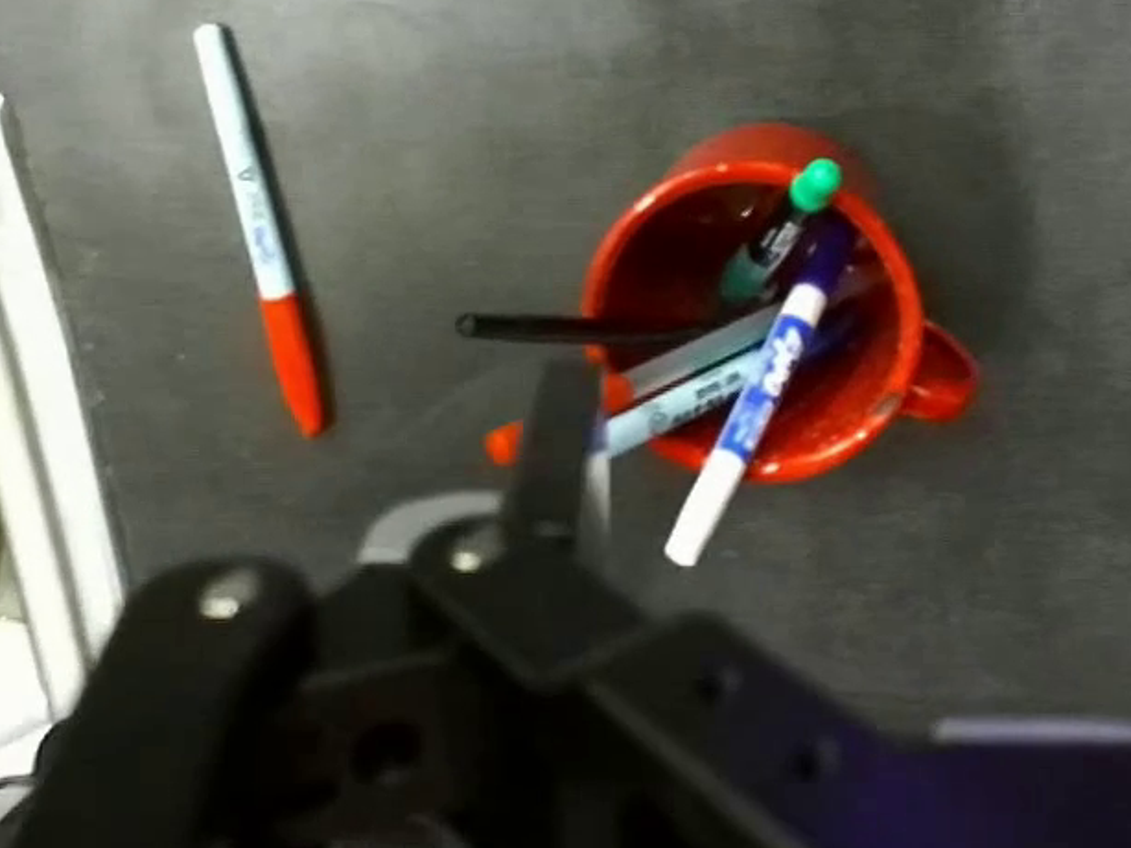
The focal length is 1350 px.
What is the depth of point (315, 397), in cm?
46.9
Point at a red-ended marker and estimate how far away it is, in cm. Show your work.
Pixel: (218, 61)
Opposite edges: (208, 25), (313, 436)
Apparent size = √((313 − 208)² + (436 − 25)²) = 424 px
Physical size ≈ 14.3 cm
Distance from the camera = focal length × physical size / apparent size = 1350 × 14.3 / 424 = 45.5 cm
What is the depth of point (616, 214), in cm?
44.3
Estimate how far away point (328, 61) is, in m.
0.441
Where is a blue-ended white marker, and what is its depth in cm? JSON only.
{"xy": [724, 467], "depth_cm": 36.4}
